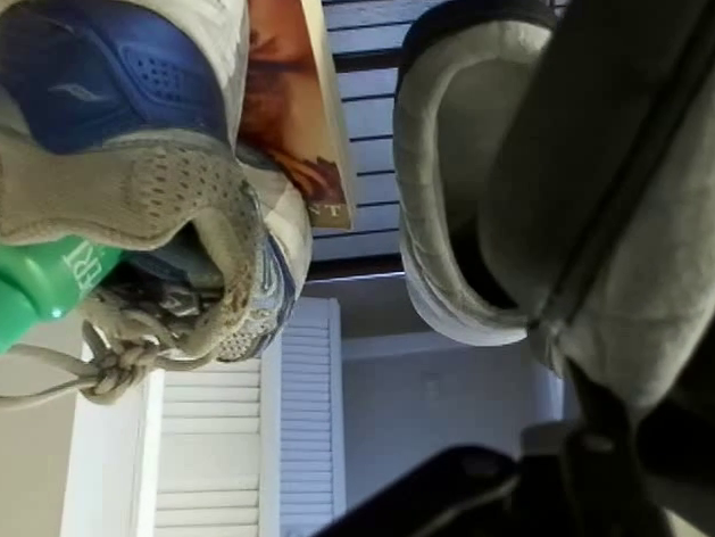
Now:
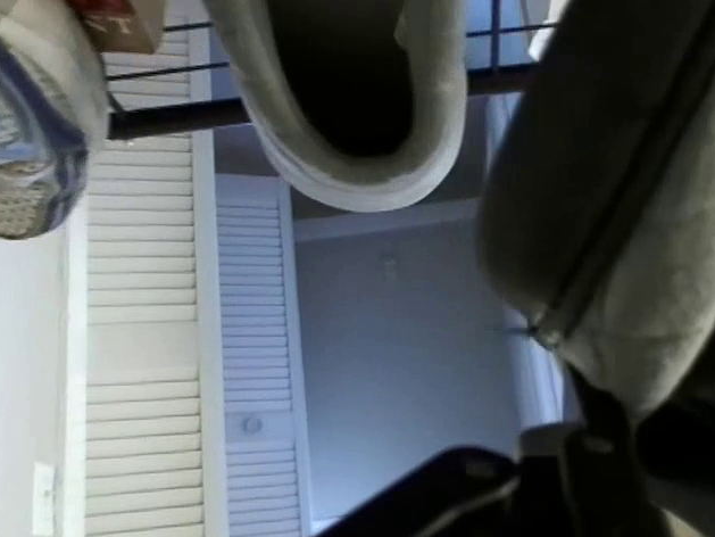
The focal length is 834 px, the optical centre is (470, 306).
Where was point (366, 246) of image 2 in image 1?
[411, 366]
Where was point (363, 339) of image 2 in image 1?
[404, 457]
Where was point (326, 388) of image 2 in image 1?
hidden
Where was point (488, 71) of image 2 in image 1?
hidden
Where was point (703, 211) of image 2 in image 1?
moved
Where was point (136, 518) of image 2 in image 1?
out of view
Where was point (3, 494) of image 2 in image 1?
out of view
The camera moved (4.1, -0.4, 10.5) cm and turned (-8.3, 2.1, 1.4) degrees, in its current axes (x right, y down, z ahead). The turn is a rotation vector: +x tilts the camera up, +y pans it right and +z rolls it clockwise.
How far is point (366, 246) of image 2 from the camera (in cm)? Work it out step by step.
Match in image 1: (411, 366)
Lens distortion: small
Corrected for the turn = (411, 366) rotated by (8.3, -2.1, -1.4) degrees = (380, 247)
Disparity in x = 380 − 366 = 14 px
Pixels from centre = 380 − 470 = -90 px
Depth = (focal length × move right − pixels from centre × move ahead) ÷ disparity = (834 × 4.1 − (-90) × 10.5) ÷ 14 = (3419.4 − (-945)) ÷ 14 = 4364.4 ÷ 14 = 311.7 cm
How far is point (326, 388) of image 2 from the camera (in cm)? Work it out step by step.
Match in image 1: hidden, so can't triangulate
Depth ≈ 296.3 cm
